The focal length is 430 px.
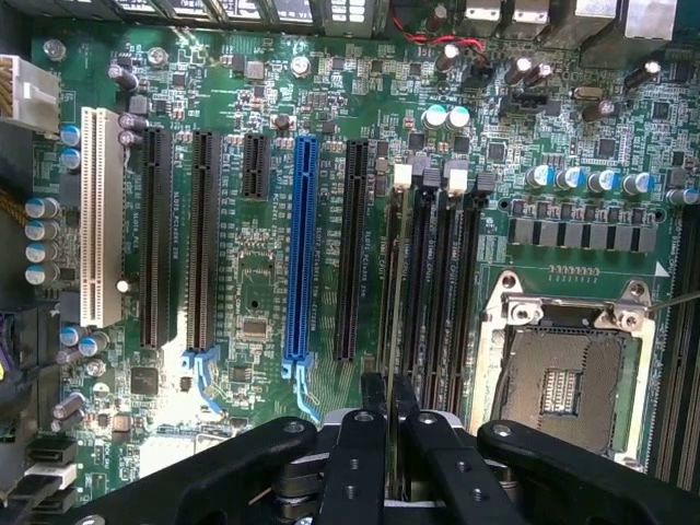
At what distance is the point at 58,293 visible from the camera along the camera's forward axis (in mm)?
181

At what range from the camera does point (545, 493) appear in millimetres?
92

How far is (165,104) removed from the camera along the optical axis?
17.3 centimetres

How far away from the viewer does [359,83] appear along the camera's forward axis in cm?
17.3

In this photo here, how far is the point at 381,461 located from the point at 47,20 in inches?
8.02

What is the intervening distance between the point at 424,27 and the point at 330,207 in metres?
0.080

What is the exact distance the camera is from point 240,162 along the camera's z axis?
0.176 meters

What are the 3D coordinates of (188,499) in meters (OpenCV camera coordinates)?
(-0.029, 0.042, 0.077)

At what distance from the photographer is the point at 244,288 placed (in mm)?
182

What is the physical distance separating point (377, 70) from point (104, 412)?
0.612 feet

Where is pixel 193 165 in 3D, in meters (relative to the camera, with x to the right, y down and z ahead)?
(-0.061, -0.040, 0.168)

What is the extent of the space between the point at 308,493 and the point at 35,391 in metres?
0.134

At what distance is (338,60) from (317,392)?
13.8 cm

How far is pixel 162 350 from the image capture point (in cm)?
18.4

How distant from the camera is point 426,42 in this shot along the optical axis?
0.164 meters

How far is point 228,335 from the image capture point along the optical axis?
0.184 meters

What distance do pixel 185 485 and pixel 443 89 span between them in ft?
0.532

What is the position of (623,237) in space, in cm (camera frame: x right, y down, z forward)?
(11.2, -1.2, 17.3)
